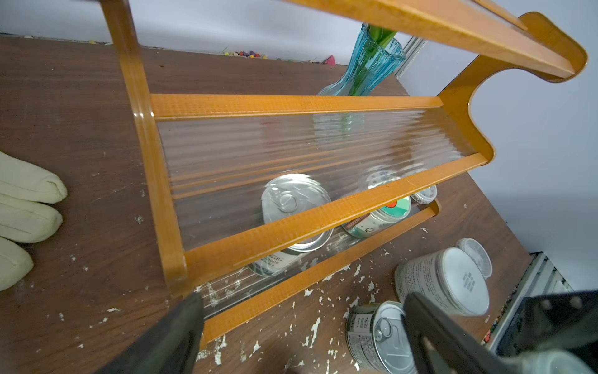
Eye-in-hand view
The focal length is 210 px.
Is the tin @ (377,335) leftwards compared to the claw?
no
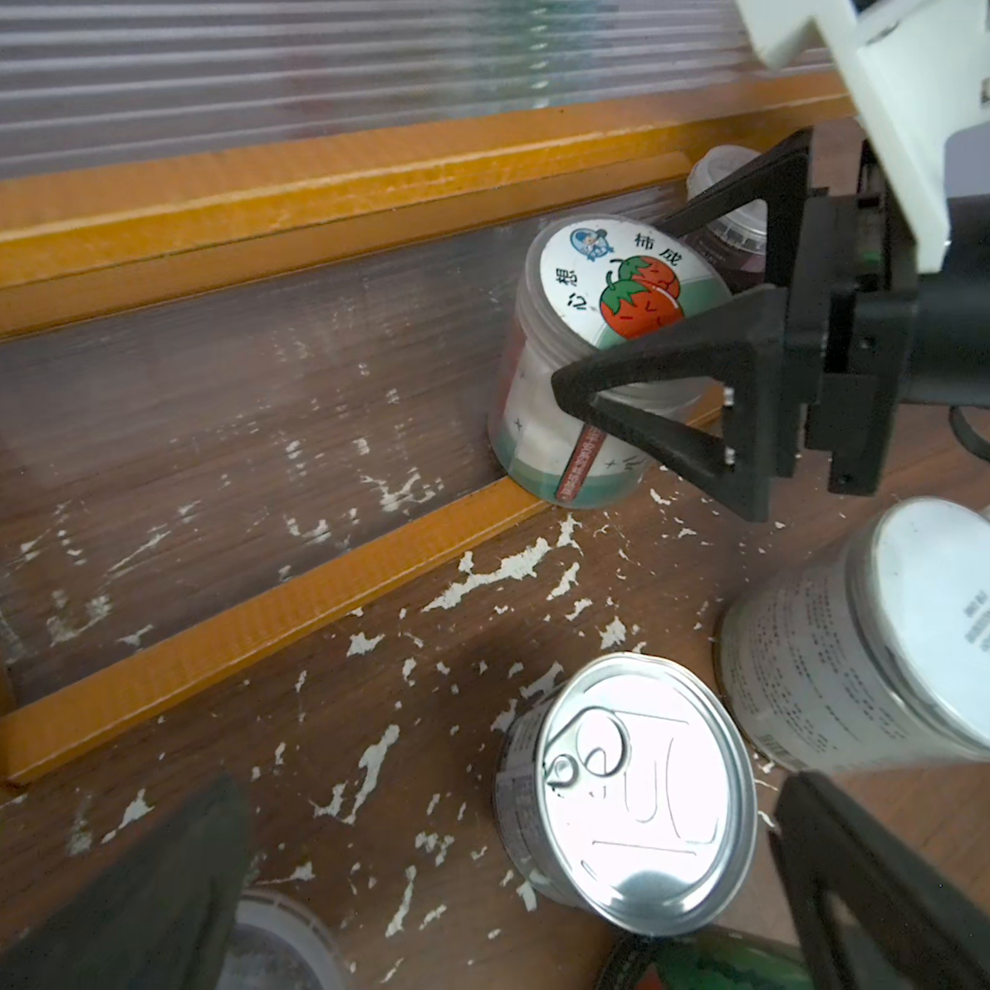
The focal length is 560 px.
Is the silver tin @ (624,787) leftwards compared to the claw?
no
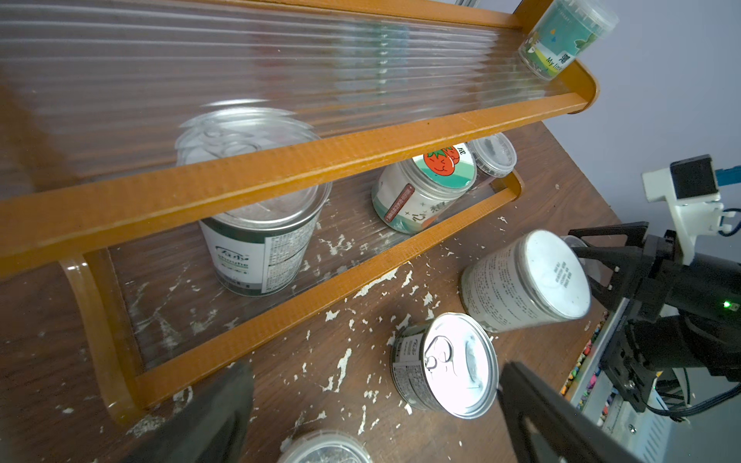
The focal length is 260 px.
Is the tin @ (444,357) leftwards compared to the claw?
no
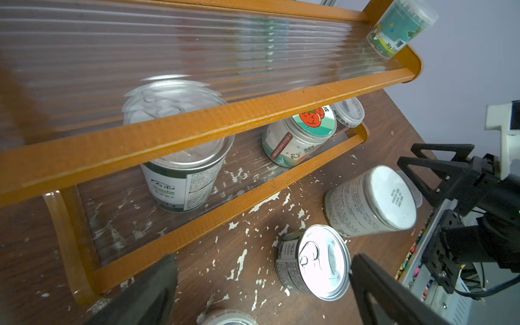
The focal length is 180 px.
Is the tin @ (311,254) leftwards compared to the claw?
no
